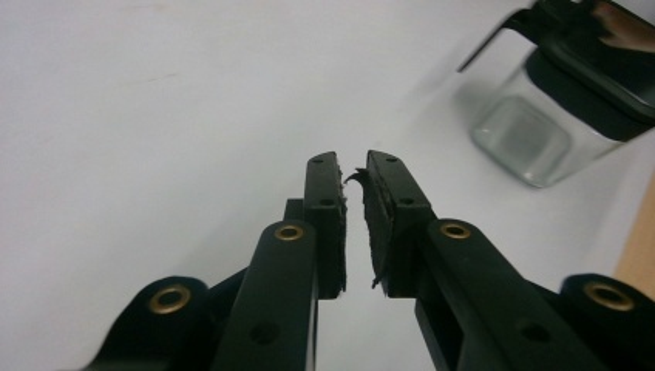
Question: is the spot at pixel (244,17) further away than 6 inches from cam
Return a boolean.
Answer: True

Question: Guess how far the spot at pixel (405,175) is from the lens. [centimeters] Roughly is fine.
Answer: Approx. 10 centimeters

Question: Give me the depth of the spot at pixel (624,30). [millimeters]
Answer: Approx. 181 millimeters

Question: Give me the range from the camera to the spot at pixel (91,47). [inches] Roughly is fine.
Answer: Approx. 9 inches

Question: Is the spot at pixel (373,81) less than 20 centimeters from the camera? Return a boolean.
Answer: False

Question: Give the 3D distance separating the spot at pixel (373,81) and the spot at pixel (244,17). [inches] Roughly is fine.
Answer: Approx. 5 inches

